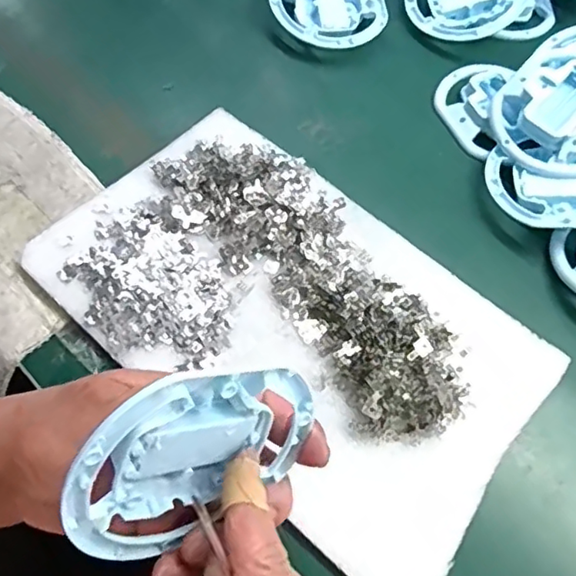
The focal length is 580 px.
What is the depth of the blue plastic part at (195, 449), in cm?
23.6
